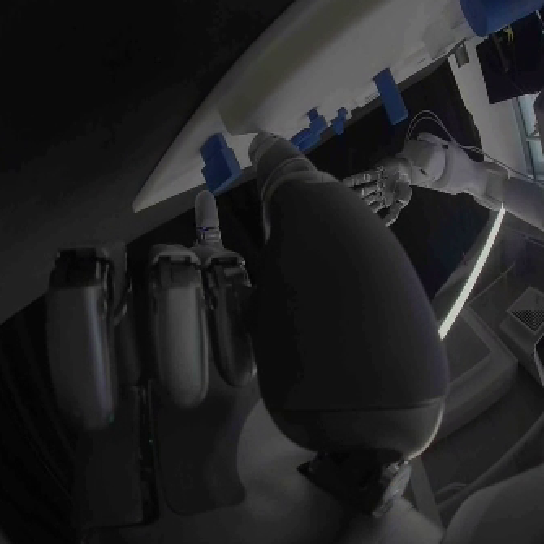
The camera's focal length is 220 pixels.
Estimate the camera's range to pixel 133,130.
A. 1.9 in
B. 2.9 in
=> B
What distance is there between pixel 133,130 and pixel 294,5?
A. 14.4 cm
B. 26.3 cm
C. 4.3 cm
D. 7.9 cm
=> D
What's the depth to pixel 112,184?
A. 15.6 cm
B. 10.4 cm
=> B
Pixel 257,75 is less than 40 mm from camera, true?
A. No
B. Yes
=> A
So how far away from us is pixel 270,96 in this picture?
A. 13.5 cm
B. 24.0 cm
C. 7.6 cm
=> C
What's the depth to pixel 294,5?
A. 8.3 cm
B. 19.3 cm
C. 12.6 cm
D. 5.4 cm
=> D
